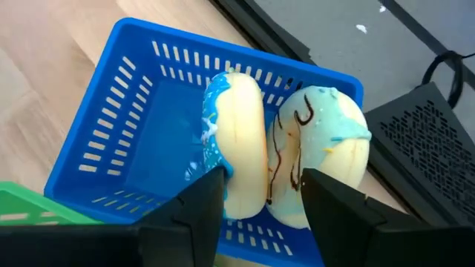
To push the blue basket near x=130, y=149 out of the shot without it ever being centred, should the camera turn left or right?
Answer: right
With columns numbered from the left edge, is the column shift that would bring the blue basket near x=130, y=149 to the centre negative or positive?
Answer: positive
